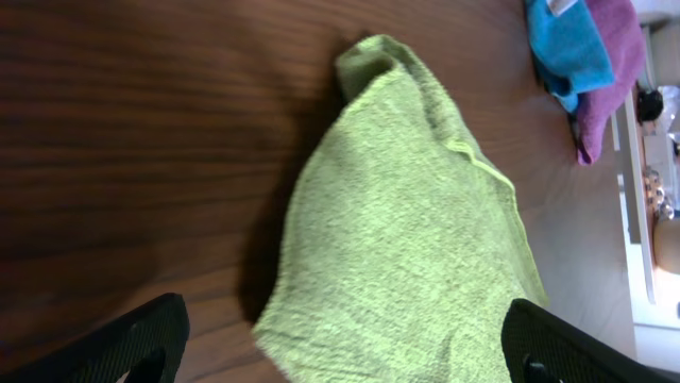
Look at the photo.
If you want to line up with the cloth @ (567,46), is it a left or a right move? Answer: right
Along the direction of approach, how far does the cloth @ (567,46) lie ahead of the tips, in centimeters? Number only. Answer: 33
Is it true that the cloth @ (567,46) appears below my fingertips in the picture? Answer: no
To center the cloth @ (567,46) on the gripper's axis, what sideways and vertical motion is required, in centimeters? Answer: 24 right and 5 up
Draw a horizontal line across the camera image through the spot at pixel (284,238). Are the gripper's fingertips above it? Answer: no
